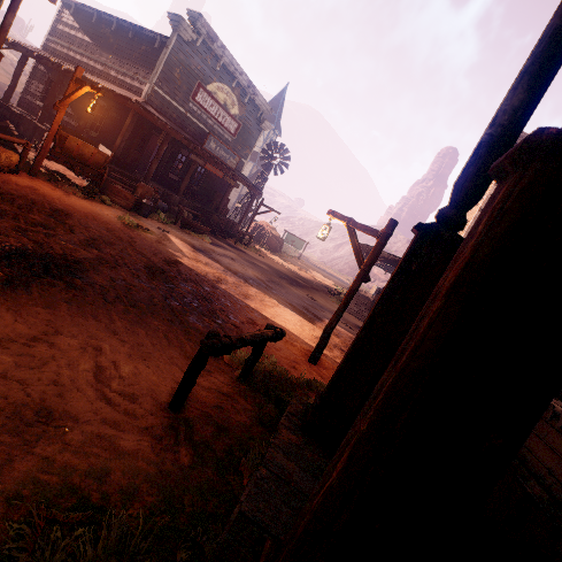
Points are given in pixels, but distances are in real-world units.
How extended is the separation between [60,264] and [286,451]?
5.17m

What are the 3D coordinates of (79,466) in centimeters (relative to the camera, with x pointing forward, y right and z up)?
(263, -141, -130)

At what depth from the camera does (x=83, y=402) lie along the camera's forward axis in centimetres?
324

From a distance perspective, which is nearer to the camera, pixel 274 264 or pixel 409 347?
pixel 409 347

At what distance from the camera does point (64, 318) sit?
4386 millimetres

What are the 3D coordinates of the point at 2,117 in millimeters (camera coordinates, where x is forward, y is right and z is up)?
(17668, -13341, 7843)

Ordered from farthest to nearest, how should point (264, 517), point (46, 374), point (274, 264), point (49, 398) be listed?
point (274, 264)
point (46, 374)
point (49, 398)
point (264, 517)

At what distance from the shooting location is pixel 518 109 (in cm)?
233

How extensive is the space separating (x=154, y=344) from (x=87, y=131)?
55.9ft

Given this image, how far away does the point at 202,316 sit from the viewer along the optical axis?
22.9 ft

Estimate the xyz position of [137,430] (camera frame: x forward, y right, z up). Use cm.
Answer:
(329, -127, -131)

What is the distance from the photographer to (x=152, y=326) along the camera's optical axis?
542cm

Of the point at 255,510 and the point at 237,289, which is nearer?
the point at 255,510

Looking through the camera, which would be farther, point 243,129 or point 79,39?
point 243,129

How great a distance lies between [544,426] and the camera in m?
4.69

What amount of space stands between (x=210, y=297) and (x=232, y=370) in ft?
11.1

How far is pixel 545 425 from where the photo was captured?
15.4 ft

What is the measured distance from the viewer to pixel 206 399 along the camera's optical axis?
4.30 meters

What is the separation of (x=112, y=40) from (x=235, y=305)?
1668 cm

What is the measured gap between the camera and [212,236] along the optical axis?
20.0 meters

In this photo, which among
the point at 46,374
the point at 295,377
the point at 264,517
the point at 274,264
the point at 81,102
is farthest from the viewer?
the point at 274,264

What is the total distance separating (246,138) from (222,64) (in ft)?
18.0

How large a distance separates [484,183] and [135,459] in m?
3.29
